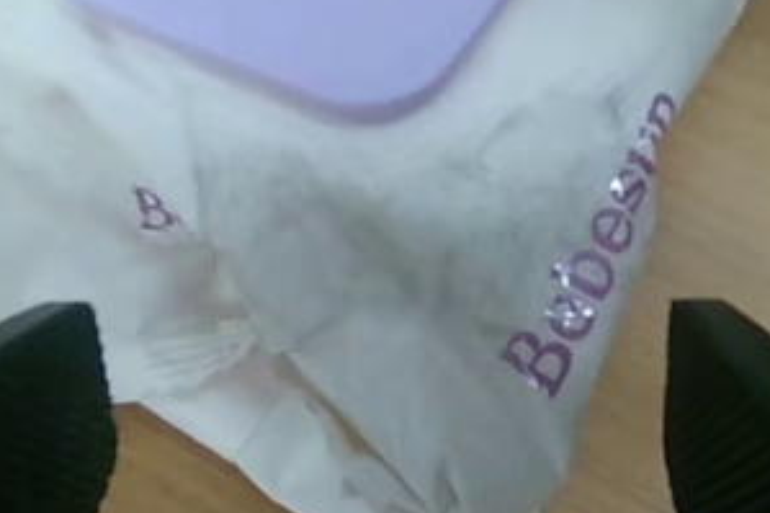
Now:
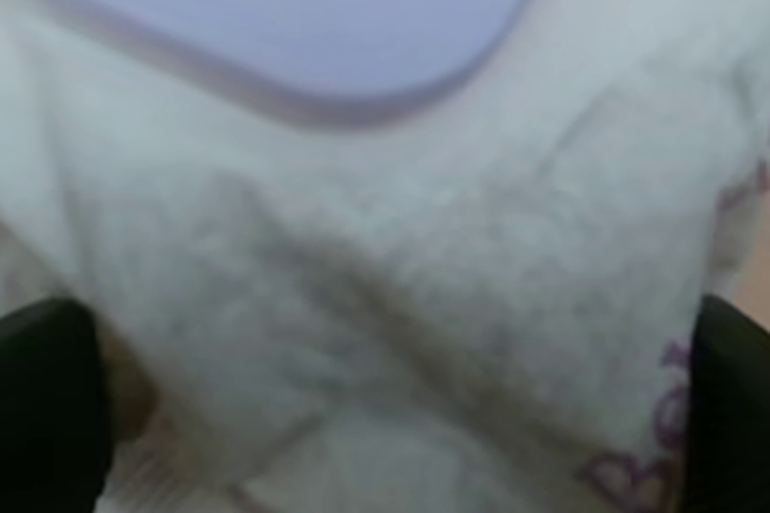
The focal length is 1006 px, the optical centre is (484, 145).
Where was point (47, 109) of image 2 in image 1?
[195, 112]
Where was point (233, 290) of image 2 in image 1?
[294, 212]
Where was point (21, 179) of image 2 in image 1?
[179, 153]
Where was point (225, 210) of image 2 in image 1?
[290, 165]
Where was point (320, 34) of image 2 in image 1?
[343, 66]
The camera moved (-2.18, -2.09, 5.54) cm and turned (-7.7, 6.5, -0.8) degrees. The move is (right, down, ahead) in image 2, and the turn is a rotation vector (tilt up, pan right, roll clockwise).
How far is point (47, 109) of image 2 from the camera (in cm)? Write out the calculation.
Same point in image 1: (195, 112)
Lens distortion: small
Corrected for the turn = (195, 112) rotated by (7.7, -6.5, 0.8) degrees = (63, -34)
Shift in y = -34 − 109 = -143 px
Pixels from centre = -34 − 145 = -179 px
Depth = (focal length × move down − pixels from centre × move ahead) ÷ shift = (1006 × (-2.09) − (-179) × 5.54) ÷ (-143) = (-2102.54 − (-991.66)) ÷ (-143) = -1110.88 ÷ (-143) = 7.8 cm
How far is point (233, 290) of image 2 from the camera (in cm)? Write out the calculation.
Same point in image 1: (294, 212)
Lens distortion: small
Corrected for the turn = (294, 212) rotated by (7.7, -6.5, 0.8) degrees = (172, 73)
Shift in y = 73 − 290 = -217 px
Pixels from centre = 73 − 145 = -72 px
Depth = (focal length × move down − pixels from centre × move ahead) ÷ shift = (1006 × (-2.09) − (-72) × 5.54) ÷ (-217) = (-2102.54 − (-398.88)) ÷ (-217) = -1703.66 ÷ (-217) = 7.9 cm
